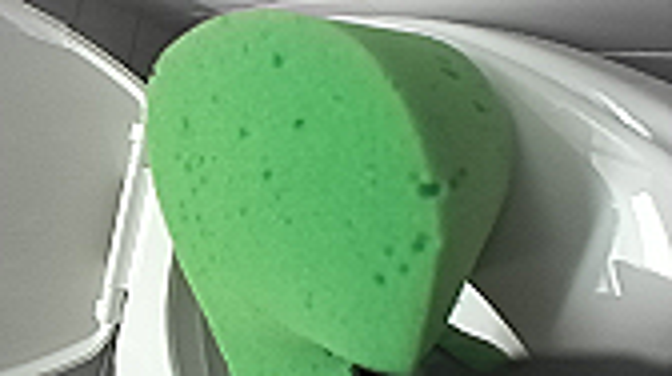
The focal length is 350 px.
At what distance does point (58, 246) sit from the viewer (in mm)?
332

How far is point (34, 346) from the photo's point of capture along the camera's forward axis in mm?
327

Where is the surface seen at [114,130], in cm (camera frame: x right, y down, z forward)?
(-20.3, -5.9, 33.3)

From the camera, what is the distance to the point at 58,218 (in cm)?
33.1

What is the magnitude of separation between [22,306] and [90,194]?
0.390 feet

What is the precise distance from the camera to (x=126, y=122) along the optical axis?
0.33m

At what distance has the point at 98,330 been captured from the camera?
13.68 inches

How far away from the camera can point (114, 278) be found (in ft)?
1.10

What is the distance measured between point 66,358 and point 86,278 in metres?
0.08

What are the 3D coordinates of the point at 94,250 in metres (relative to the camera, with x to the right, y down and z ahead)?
(-0.228, 0.058, 0.341)

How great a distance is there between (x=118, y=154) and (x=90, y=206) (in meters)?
0.06

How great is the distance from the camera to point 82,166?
33.2 cm

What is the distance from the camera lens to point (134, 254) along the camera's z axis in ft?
1.10

